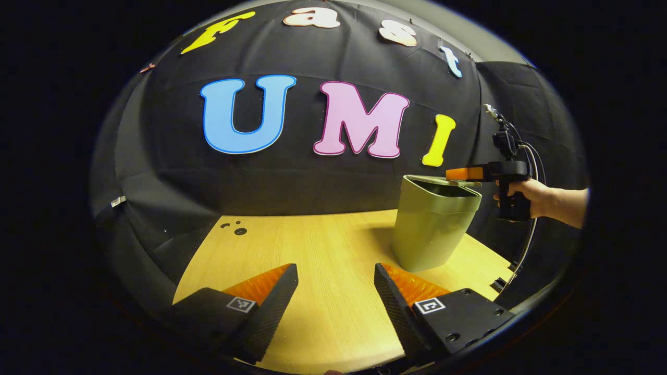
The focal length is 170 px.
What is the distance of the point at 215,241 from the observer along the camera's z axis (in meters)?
0.479

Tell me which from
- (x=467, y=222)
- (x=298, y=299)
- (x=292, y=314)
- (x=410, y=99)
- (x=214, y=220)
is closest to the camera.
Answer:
(x=292, y=314)

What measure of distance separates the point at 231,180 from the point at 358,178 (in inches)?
19.62

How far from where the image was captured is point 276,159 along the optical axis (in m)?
0.541

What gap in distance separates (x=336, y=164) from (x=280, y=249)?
0.393 m

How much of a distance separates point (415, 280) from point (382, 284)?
1.11 inches

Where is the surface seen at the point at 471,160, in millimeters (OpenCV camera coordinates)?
(821, -220, 732)

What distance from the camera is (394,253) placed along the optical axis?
1.646 feet

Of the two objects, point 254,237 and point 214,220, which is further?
point 214,220

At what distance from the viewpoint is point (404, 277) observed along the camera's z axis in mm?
112

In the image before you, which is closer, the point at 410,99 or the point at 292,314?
the point at 292,314

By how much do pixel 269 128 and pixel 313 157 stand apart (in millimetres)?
192

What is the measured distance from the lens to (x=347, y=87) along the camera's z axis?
0.450 metres

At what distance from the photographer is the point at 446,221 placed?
1.110 feet

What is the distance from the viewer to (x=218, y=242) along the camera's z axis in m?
0.478

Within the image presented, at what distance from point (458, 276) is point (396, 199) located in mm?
495

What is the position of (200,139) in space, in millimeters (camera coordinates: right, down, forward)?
(-465, -209, 410)

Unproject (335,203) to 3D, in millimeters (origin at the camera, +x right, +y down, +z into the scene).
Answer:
(5, 50, 708)

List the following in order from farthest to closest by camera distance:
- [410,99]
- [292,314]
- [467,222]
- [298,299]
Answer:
1. [410,99]
2. [467,222]
3. [298,299]
4. [292,314]

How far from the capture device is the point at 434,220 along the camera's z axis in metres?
0.340

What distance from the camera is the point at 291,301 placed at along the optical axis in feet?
1.002

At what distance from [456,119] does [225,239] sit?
118.8 cm
